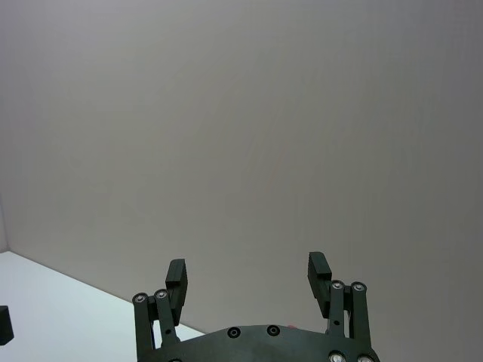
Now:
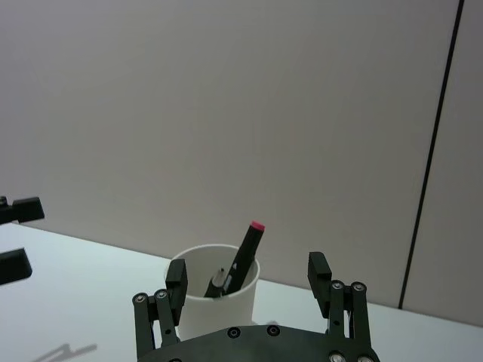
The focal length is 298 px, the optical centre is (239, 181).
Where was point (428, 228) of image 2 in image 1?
out of view
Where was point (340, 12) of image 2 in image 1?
[399, 91]
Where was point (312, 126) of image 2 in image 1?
[366, 211]
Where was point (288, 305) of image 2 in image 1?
out of view
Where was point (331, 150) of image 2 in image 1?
[389, 240]
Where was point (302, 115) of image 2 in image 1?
[354, 197]
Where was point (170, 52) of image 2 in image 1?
[216, 125]
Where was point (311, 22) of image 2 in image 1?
[365, 100]
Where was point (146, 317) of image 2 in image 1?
on the gripper
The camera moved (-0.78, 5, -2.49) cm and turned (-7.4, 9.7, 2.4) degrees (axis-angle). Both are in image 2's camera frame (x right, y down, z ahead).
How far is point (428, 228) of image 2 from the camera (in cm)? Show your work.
In image 1: out of view, so can't triangulate
Depth by eye ≈ 33.7 cm
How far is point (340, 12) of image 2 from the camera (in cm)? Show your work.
In image 1: (399, 91)
Lens distortion: small
Corrected for the turn = (399, 91) rotated by (7.4, -9.7, -2.4) degrees = (340, 50)
Parallax in y = 50 − 12 = 38 px
Pixels from centre = 50 − 181 = -131 px
Depth = (focal length × move down − pixels from centre × move ahead) / parallax = (298 × 5 − (-131) × (-2.49)) / 38 = (1490 − 326.19) / 38 = 1163.81 / 38 = 30.6 cm
